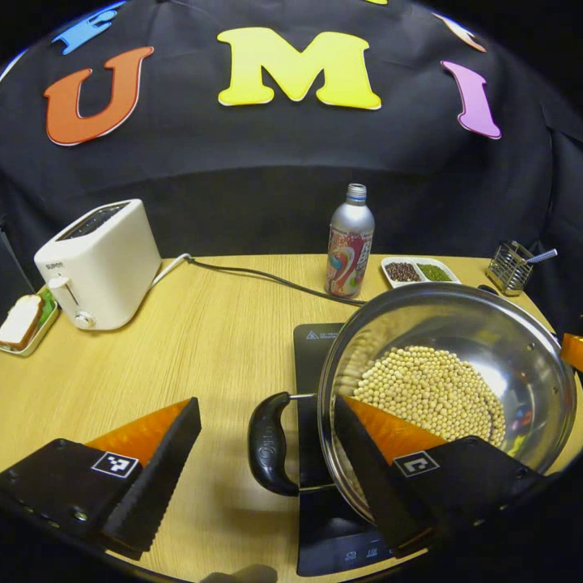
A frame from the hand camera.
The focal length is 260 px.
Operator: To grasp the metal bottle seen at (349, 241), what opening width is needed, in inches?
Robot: about 2.3 in
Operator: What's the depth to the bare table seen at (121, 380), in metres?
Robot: about 0.274 m
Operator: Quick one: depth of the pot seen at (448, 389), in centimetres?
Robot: about 18.1 cm
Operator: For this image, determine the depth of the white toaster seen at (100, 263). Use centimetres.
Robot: about 29.1 cm
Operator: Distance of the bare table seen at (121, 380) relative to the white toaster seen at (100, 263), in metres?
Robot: about 0.176 m
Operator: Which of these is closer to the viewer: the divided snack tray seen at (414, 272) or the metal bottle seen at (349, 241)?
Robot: the metal bottle
